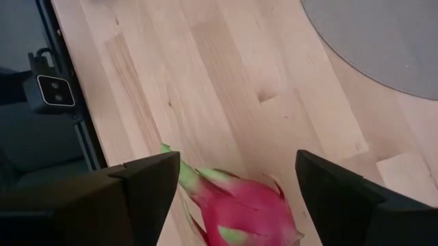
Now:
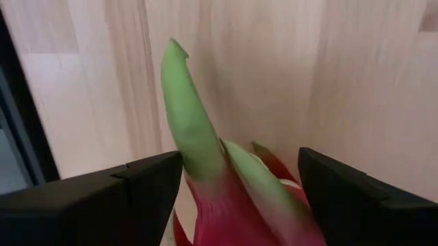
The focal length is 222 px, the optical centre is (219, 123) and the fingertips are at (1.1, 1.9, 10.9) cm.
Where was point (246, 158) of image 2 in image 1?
[212, 170]
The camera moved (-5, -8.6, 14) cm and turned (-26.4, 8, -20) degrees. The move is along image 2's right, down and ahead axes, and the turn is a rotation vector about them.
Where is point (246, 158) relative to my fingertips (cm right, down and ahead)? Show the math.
Same point in image 1: (212, 170)
Lens distortion: small
Without the rotation = (212, 170) rotated by (26.4, -8, 20) degrees = (183, 57)
Shift in y = 57 - 158 = -101 px
Pixels from centre = 57 - 123 = -66 px
Depth = (focal length * move down - pixels from centre * move ahead) / shift = (222 * (-8.6) - (-66) * 14) / (-101) = (-1909.2 - (-924)) / (-101) = -985.2 / (-101) = 9.8 cm
Right of the camera = (x - centre x) * depth / focal length = (246 - 219) * 9.8 / 222 = 1.2 cm
Down from the camera = (y - centre y) * depth / focal length = (158 - 123) * 9.8 / 222 = 1.5 cm
Offset = (right, down, depth) - fingertips = (1.2, 1.5, 9.8) - (1.1, 1.9, 10.9) = (0.1, -0.4, -1.1) cm
Would closing now pinch that exact spot? yes
